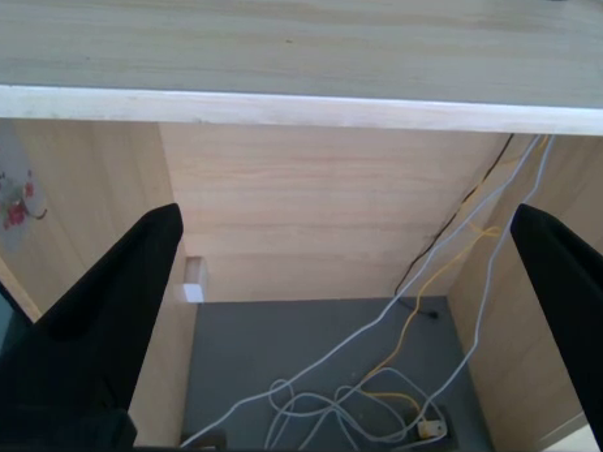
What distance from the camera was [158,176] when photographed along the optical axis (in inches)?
33.16

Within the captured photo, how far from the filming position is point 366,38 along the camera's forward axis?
0.296 meters

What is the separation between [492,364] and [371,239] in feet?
1.456

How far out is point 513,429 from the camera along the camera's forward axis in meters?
0.992

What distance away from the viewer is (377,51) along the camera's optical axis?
0.920 ft

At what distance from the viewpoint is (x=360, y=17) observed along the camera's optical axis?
0.327 m

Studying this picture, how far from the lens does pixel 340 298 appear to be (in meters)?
1.312

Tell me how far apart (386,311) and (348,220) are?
1.221 feet

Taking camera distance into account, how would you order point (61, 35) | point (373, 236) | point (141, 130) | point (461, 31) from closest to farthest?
point (61, 35)
point (461, 31)
point (141, 130)
point (373, 236)

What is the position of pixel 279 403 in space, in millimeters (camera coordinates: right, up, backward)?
(-52, -460, -1112)

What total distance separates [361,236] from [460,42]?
827 mm

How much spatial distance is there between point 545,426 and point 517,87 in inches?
35.20

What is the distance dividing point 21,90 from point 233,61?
0.109 meters

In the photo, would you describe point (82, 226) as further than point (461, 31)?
Yes

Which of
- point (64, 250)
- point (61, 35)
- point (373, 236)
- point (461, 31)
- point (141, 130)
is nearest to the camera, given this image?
point (61, 35)

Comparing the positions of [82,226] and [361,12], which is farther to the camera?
[82,226]

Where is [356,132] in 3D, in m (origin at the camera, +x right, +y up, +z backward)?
(0.117, 0.189, -0.883)

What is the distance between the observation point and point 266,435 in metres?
1.062

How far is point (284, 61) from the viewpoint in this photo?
259 mm

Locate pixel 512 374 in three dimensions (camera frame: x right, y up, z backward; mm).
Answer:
(505, -354, -994)

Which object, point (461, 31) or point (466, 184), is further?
point (466, 184)

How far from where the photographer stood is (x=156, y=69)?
0.242 metres

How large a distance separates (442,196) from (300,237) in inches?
14.25
